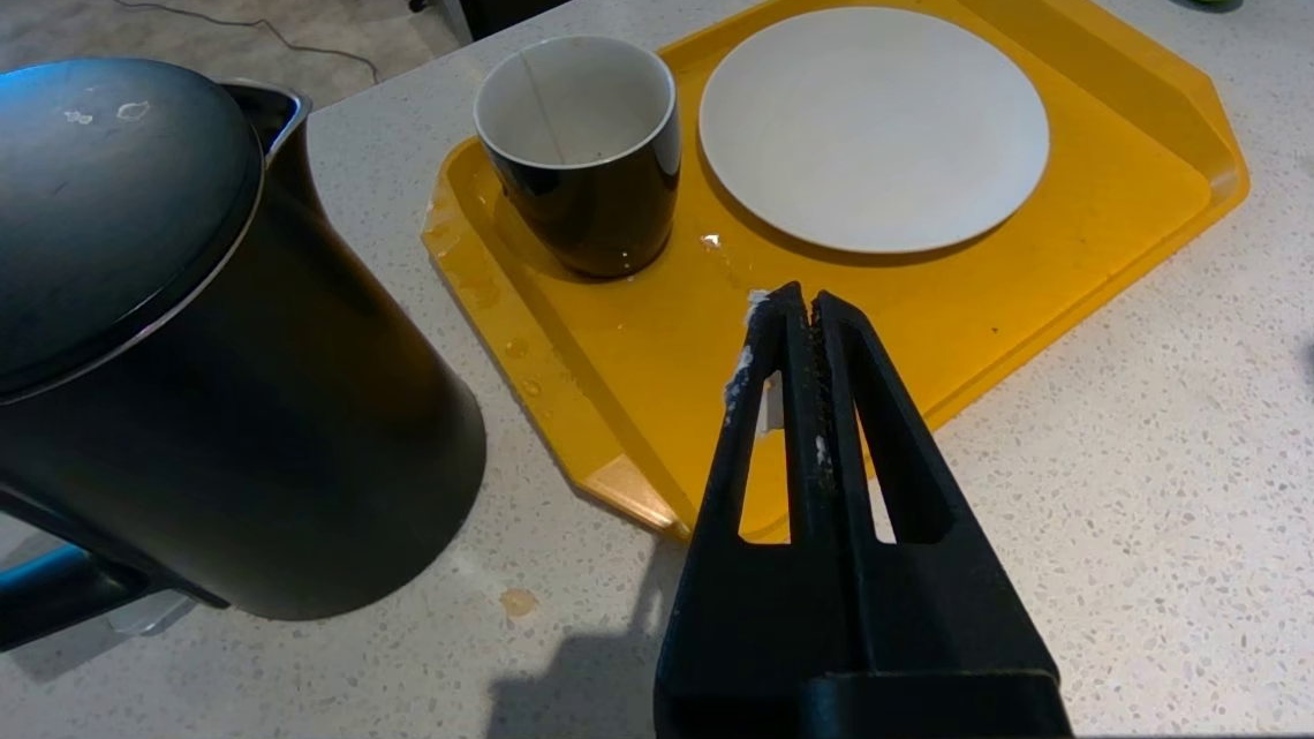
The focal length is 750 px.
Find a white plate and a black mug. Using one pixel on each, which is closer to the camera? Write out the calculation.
White plate: pixel (873, 127), depth ≈ 45.4 cm
Black mug: pixel (576, 98), depth ≈ 37.6 cm
Comparison: 37.6 < 45.4
Closer: black mug
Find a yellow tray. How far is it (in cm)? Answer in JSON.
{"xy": [612, 349], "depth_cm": 38.0}
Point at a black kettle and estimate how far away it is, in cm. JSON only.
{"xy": [243, 436], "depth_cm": 22.0}
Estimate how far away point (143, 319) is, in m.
0.177
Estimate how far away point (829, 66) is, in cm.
47.7
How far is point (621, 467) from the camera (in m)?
0.321
